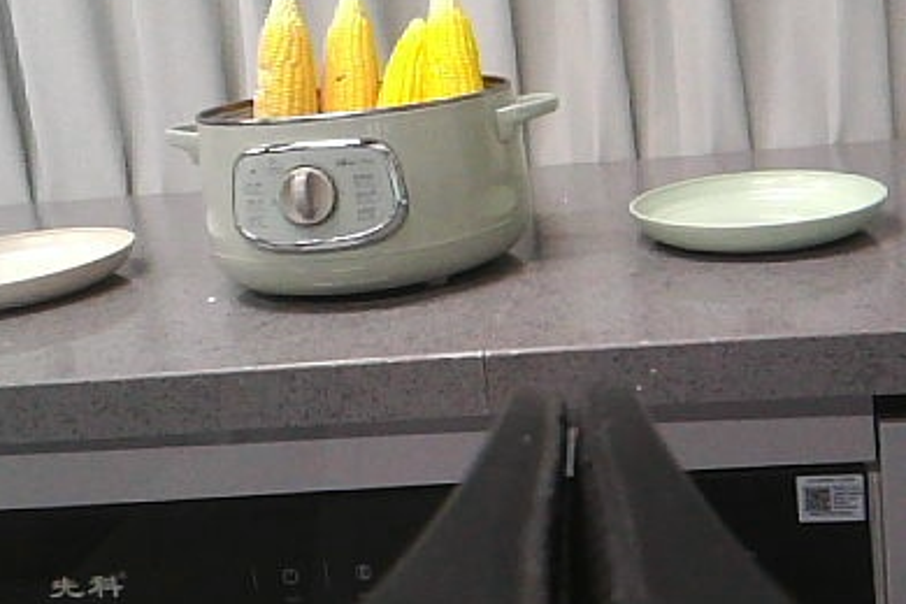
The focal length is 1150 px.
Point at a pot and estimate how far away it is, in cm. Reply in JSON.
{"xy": [384, 198], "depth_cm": 77.3}
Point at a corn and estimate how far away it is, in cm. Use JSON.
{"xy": [349, 73], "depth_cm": 94.0}
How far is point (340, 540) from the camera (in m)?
0.727
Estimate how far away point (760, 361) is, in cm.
66.6
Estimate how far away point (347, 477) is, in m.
0.717
